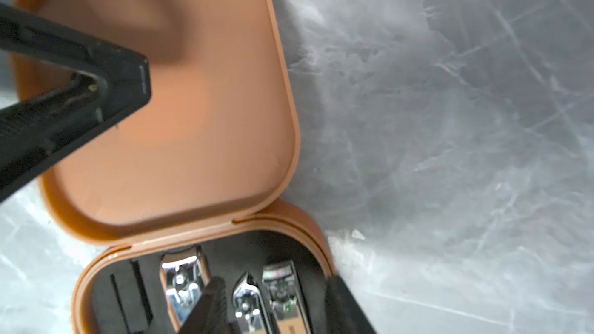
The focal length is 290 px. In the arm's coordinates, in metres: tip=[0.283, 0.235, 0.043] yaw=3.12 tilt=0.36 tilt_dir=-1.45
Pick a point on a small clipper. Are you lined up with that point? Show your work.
Small clipper: at (281, 282)
Where the gripper would land: (265, 261)
Offset right in the picture ≈ 0.006 m
Offset up in the picture ≈ -0.007 m
Picture right, in the arm's axes = (cos(yaw), sin(yaw)) = (cos(3.12), sin(3.12)) = (-1.000, 0.022)
Picture up, in the arm's axes = (-sin(yaw), cos(yaw)) = (-0.022, -1.000)
Move = offset right × picture right + offset up × picture up = 0.006 × (-1.000, 0.022) + (-0.007) × (-0.022, -1.000) = (-0.006, 0.007) m
New position = tip + move = (0.283, 0.235) + (-0.006, 0.007) = (0.277, 0.242) m
Length of the move = √((-0.006)² + 0.007²) = 0.009 m
Lined up (within 0.02 m)? 0.009 < 0.02, so yes
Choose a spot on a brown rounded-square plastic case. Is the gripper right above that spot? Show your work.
Brown rounded-square plastic case: at (182, 177)
Where the gripper would land: (265, 261)
Offset right in the picture ≈ -0.036 m
Offset up in the picture ≈ 0.029 m
Picture right, in the arm's axes = (cos(yaw), sin(yaw)) = (cos(3.12), sin(3.12)) = (-1.000, 0.022)
Picture up, in the arm's axes = (-sin(yaw), cos(yaw)) = (-0.022, -1.000)
Move = offset right × picture right + offset up × picture up = -0.036 × (-1.000, 0.022) + 0.029 × (-0.022, -1.000) = (0.035, -0.030) m
New position = tip + move = (0.283, 0.235) + (0.035, -0.030) = (0.318, 0.205) m
Length of the move = √(0.035² + (-0.030)²) = 0.046 m
Lined up (within 0.02 m)? 0.046 ≥ 0.02, so no
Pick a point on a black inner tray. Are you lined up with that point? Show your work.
Black inner tray: at (238, 254)
Where the gripper would land: (265, 261)
Offset right in the picture ≈ -0.011 m
Offset up in the picture ≈ 0.003 m
Picture right, in the arm's axes = (cos(yaw), sin(yaw)) = (cos(3.12), sin(3.12)) = (-1.000, 0.022)
Picture up, in the arm's axes = (-sin(yaw), cos(yaw)) = (-0.022, -1.000)
Move = offset right × picture right + offset up × picture up = -0.011 × (-1.000, 0.022) + 0.003 × (-0.022, -1.000) = (0.011, -0.003) m
New position = tip + move = (0.283, 0.235) + (0.011, -0.003) = (0.294, 0.232) m
Length of the move = √(0.011² + (-0.003)²) = 0.011 m
Lined up (within 0.02 m)? 0.011 < 0.02, so yes
